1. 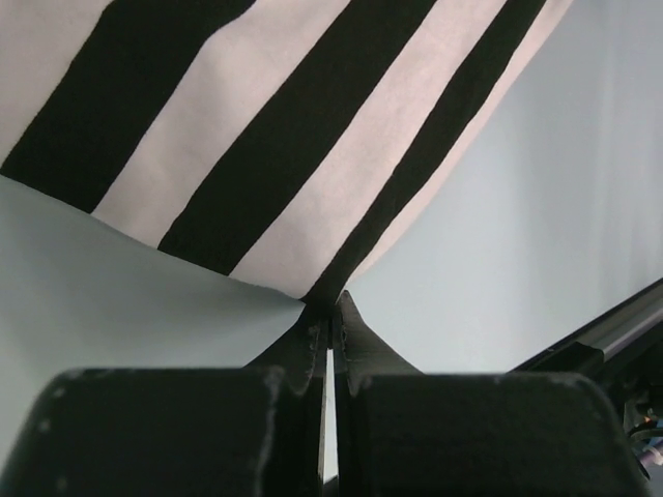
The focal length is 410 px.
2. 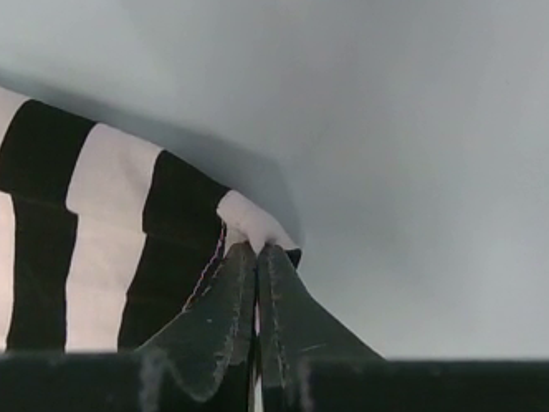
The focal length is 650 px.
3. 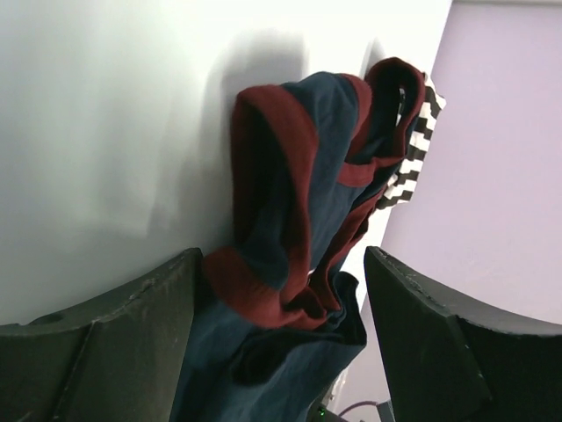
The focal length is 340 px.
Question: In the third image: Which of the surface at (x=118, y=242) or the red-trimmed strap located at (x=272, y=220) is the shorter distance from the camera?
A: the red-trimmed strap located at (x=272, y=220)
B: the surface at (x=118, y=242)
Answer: B

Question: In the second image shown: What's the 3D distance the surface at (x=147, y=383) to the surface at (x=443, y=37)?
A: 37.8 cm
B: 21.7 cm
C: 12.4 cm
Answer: C

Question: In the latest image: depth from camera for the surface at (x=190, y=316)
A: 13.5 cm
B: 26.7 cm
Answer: A

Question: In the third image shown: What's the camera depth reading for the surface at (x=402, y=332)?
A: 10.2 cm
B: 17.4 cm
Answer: A

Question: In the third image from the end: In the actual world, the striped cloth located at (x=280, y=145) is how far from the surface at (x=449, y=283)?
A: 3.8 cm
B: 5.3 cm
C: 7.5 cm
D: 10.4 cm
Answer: D

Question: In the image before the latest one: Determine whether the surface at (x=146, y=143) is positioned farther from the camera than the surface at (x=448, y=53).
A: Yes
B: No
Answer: A

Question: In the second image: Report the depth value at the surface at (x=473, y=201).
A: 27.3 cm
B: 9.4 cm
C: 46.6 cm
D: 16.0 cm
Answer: D

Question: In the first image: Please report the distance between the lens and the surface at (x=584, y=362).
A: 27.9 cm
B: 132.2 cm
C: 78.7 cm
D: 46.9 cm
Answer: A

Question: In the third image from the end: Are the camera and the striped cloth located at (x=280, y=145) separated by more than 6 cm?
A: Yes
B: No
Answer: A

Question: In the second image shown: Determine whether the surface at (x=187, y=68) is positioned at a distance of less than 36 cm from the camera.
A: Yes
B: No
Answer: A

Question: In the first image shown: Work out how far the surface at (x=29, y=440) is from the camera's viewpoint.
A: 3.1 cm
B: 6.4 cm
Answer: A

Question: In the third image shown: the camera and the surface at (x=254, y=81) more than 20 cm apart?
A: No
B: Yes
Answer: A

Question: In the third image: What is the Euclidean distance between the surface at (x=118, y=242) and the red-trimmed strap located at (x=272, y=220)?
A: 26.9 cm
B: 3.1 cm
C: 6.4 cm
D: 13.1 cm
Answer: C

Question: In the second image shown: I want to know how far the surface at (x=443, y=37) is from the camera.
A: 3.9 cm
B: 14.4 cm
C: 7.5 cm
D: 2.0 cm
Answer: B

